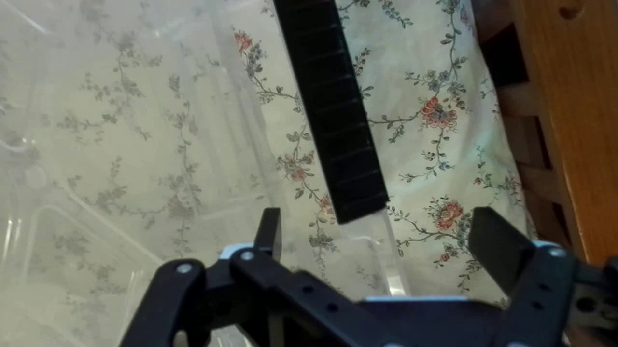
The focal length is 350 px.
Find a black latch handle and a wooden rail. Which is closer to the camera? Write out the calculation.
Black latch handle: pixel (332, 115), depth ≈ 16.0 cm
Wooden rail: pixel (569, 120), depth ≈ 34.4 cm
Compare the depths: 16.0 < 34.4
Closer to the camera: black latch handle
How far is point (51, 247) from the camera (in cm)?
53.8
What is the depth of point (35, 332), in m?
0.565
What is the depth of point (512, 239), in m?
0.128
